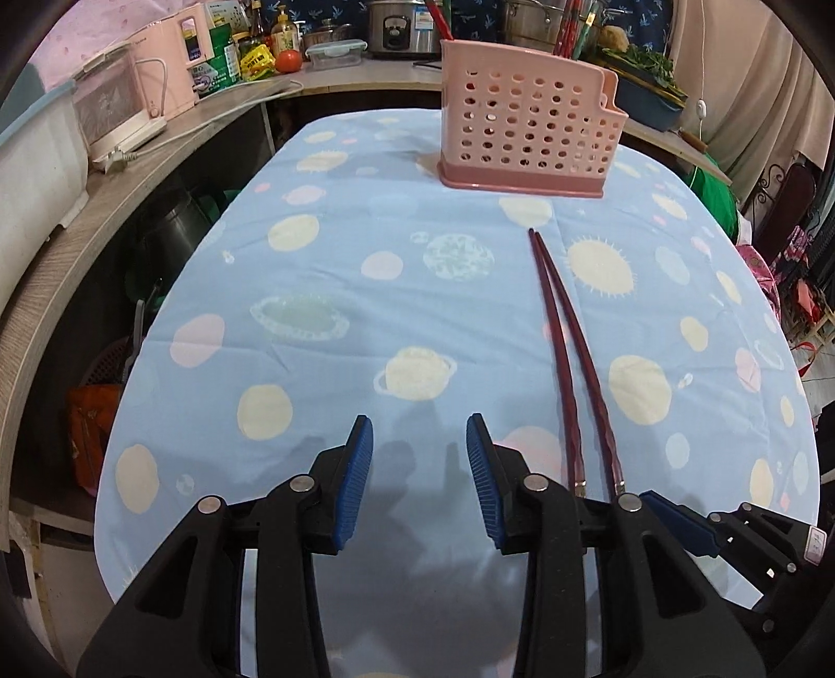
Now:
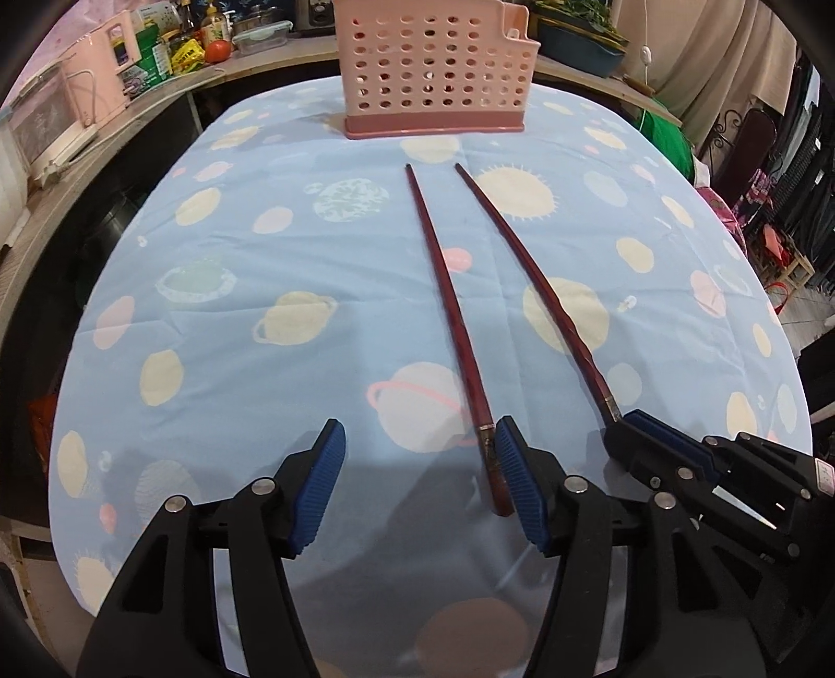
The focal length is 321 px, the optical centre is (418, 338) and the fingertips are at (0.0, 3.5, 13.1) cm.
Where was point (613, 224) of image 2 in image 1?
[678, 303]
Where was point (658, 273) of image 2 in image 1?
[711, 351]
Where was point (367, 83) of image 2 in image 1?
[471, 134]
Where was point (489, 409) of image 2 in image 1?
[583, 470]
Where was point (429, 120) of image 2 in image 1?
[523, 180]
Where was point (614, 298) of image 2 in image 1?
[676, 375]
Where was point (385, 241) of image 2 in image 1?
[494, 306]
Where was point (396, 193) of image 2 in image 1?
[500, 257]
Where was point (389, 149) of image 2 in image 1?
[489, 206]
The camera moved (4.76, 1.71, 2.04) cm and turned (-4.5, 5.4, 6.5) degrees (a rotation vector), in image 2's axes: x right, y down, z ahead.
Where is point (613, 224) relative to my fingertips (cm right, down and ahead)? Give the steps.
In image 1: (678, 303)
Lens distortion: too large to triangulate
Depth by eye ≈ 20.6 cm
Right of the camera ≈ 15.3 cm
Down from the camera ≈ -8.9 cm
Offset = (right, down, depth) - fingertips = (15.3, -8.9, 20.6) - (0.0, 3.5, 13.1) = (15.3, -12.4, 7.5) cm
Would closing now pinch that exact spot? no
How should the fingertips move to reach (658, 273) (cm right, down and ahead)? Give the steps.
In image 1: (711, 351)
Lens distortion: too large to triangulate
Depth by eye ≈ 18.5 cm
Right of the camera ≈ 17.7 cm
Down from the camera ≈ -4.8 cm
Offset = (right, down, depth) - fingertips = (17.7, -4.8, 18.5) - (0.0, 3.5, 13.1) = (17.7, -8.3, 5.4) cm
Would closing now pinch that exact spot? no
